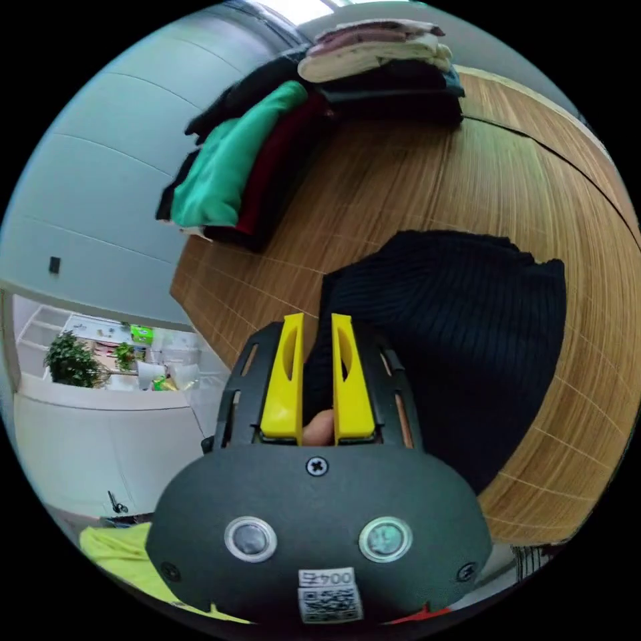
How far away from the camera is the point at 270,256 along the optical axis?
33.3cm

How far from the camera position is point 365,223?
0.245 meters

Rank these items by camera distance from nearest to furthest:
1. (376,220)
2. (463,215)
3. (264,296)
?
1. (463,215)
2. (376,220)
3. (264,296)

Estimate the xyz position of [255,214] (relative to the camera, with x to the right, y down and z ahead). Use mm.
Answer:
(-124, -205, 297)

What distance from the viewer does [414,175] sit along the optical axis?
0.692 feet

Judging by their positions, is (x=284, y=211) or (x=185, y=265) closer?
(x=284, y=211)

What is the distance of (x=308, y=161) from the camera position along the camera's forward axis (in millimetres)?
311

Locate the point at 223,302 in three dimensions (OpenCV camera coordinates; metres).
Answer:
(-0.230, -0.056, 0.396)

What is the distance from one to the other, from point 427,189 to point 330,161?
213 mm

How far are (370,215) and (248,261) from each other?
10.37 inches

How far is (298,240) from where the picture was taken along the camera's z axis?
0.304m

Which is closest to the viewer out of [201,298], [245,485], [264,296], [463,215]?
[245,485]

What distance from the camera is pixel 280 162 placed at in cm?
27.0

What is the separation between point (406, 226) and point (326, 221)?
0.430ft

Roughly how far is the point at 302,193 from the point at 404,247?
0.248 meters

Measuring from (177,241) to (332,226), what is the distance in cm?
118.1

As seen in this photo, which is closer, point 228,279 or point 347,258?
point 347,258

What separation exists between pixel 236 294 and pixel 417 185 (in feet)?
1.275

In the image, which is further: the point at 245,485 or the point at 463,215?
the point at 463,215

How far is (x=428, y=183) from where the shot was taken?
200mm

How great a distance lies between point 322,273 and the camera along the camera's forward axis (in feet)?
0.889

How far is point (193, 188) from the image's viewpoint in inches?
11.40

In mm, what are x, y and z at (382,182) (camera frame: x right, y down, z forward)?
(95, -227, 236)
